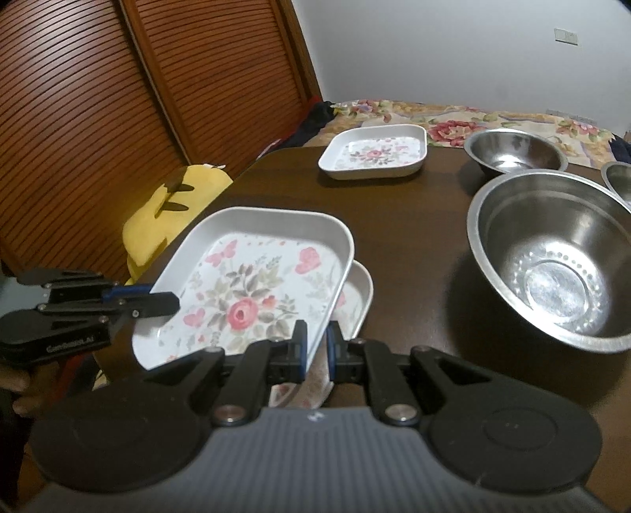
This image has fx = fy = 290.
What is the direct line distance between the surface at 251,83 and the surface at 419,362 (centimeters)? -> 117.1
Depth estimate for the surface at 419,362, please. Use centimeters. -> 8.1
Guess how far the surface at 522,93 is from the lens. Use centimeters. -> 132.9
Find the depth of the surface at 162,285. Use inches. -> 7.2
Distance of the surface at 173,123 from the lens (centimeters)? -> 74.4
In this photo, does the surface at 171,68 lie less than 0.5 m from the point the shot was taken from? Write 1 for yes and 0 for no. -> 0
